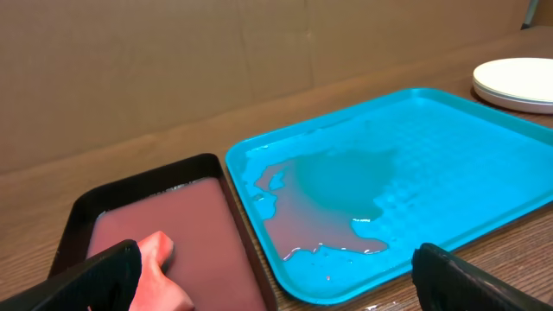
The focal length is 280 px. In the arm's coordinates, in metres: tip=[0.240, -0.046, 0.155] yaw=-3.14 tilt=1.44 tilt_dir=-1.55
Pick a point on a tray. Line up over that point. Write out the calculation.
Tray: pixel (417, 168)
Going straight down, the gripper lands: below the image
Error right in the image ≈ 0.166 m
Error up in the image ≈ 0.239 m
Image right, in the arm's axes = (cos(yaw), sin(yaw)) = (cos(-3.14), sin(-3.14)) = (-1.000, -0.002)
Image up, in the arm's axes = (-sin(yaw), cos(yaw)) = (0.002, -1.000)
Move = error right * image right + error up * image up = 0.166 * (-1.000, -0.002) + 0.239 * (0.002, -1.000) = (-0.166, -0.239) m
Target = tip + move = (0.240, -0.046) + (-0.166, -0.239) = (0.074, -0.285) m
Length of the move = sqrt((-0.166)^2 + (-0.239)^2) = 0.291 m
Lined up already (within 0.02 m)? 0.291 >= 0.02, so no
